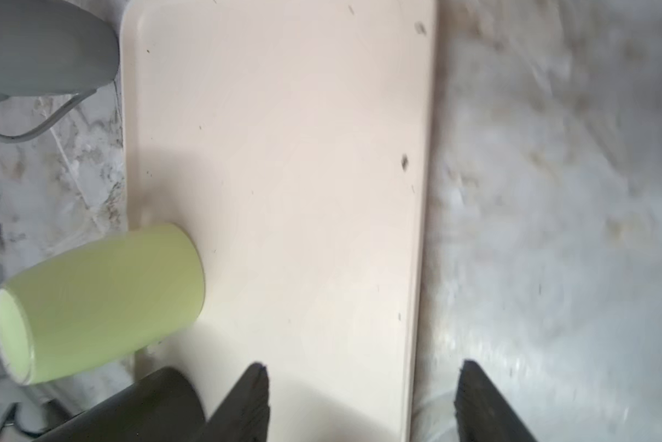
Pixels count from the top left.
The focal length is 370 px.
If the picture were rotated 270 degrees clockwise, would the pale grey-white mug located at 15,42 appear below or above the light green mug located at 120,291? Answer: below
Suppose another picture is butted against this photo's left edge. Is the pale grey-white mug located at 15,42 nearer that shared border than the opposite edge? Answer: yes
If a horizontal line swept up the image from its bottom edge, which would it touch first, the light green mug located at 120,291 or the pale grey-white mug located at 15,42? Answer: the light green mug
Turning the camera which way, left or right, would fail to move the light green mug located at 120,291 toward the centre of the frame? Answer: right
